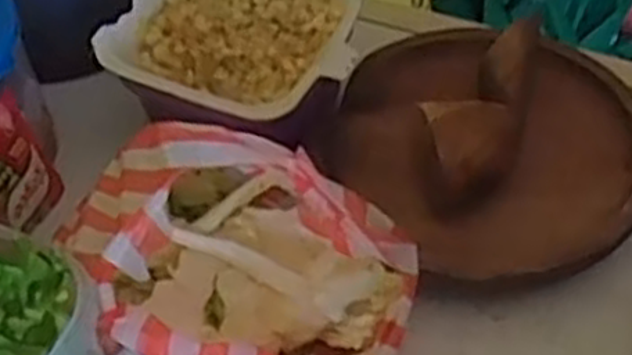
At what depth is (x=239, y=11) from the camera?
1.987ft

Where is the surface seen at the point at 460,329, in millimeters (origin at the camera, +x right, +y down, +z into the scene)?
(76, 79, 513)

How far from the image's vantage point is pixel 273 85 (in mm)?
566

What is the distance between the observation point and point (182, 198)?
0.54 meters

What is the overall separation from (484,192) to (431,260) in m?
0.05

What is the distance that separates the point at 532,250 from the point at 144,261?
20.1 cm

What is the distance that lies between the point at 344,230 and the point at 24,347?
157 mm

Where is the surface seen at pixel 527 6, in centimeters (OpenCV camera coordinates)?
(33.7, -27.2, 158.9)

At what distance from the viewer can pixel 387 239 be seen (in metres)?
0.48

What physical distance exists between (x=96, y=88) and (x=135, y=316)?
0.25 meters

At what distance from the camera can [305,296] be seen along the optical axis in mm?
468

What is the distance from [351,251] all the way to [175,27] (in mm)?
202

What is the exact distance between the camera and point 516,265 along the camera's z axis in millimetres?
505

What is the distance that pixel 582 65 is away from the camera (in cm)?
59.6

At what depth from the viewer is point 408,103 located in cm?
60.6

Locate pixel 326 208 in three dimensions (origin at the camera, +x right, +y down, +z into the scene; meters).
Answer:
(0.005, 0.015, 0.460)

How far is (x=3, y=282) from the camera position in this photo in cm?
38.0
